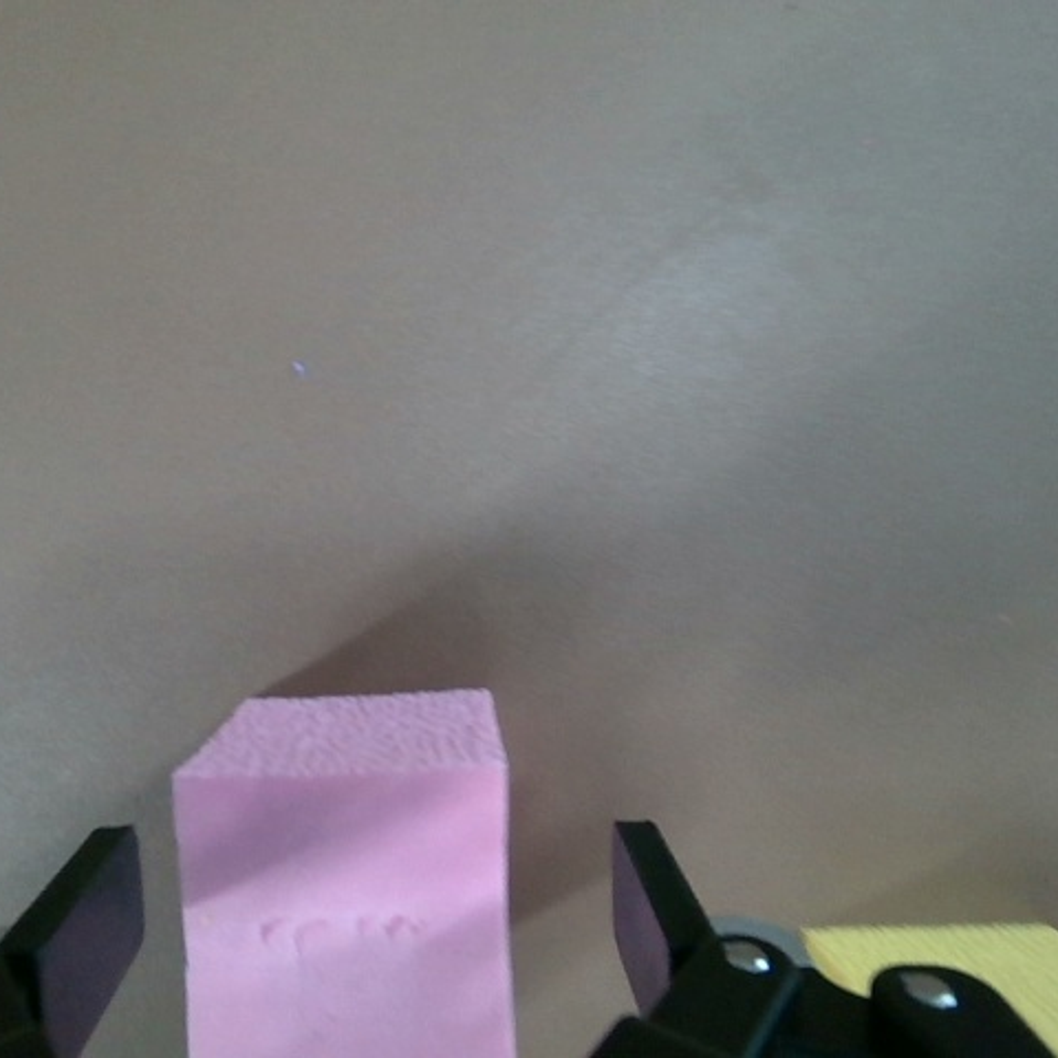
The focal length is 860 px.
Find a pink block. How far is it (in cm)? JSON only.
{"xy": [342, 821], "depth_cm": 15.0}
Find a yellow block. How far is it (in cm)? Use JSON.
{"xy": [1056, 986], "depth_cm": 18.6}
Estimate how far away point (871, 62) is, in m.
0.200
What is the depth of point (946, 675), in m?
0.205
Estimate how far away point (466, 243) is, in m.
0.204
